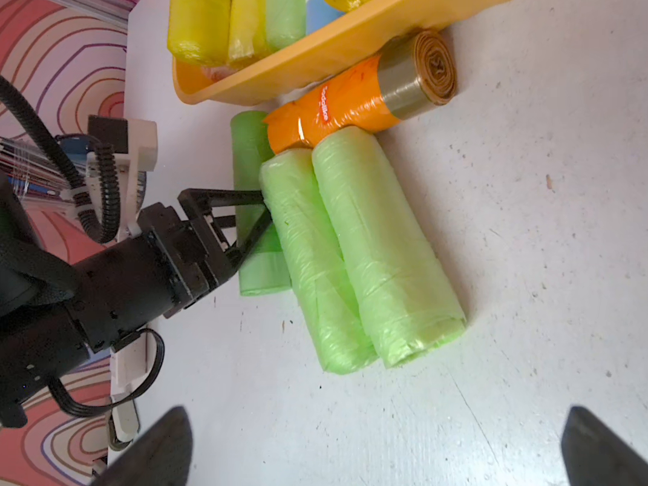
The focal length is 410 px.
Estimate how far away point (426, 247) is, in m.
0.24
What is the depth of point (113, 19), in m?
0.75
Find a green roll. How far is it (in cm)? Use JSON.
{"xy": [409, 305], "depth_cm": 21.9}
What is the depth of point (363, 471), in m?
0.28
